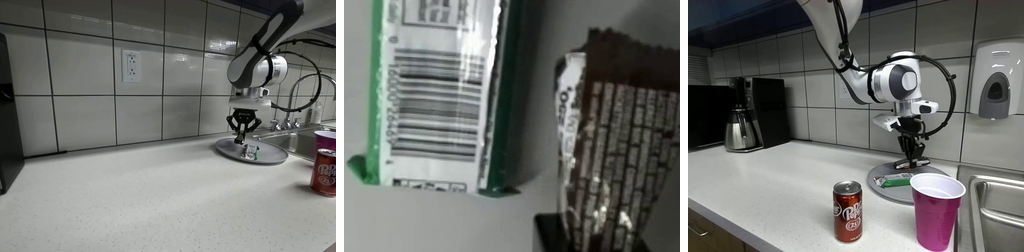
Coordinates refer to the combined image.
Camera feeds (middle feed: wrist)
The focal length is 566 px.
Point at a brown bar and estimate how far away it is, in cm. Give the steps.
Pixel: (631, 144)
Opposite edges: (566, 232), (646, 44)
Size in the image = sqrt((646 - 566)**2 + (232 - 44)**2) = 204 px
True size ~ 4.8 cm
Depth = focal length * true size / size in the image = 566 * 4.8 / 204 = 13.3 cm
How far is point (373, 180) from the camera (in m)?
0.171
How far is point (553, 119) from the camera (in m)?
0.188
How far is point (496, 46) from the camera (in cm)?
15.2
